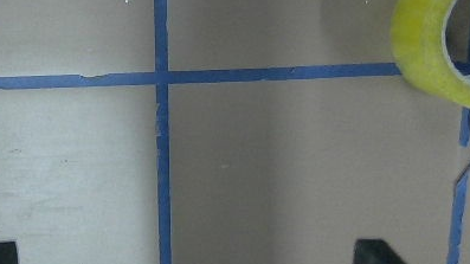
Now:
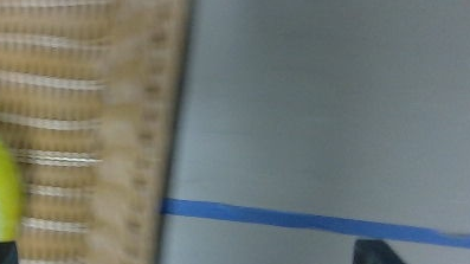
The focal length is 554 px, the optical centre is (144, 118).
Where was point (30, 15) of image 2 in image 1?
out of view
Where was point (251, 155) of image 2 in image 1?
out of view
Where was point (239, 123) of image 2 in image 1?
out of view
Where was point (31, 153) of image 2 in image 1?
out of view
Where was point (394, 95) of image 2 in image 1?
out of view
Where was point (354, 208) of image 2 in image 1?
out of view
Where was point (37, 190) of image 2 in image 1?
out of view
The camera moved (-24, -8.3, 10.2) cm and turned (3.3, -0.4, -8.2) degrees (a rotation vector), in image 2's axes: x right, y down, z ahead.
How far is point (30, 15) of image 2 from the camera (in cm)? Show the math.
Match in image 1: out of view, so can't triangulate
Estimated depth ≈ 30.6 cm
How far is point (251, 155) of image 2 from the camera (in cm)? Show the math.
Match in image 1: out of view, so can't triangulate
Estimated depth ≈ 32.3 cm
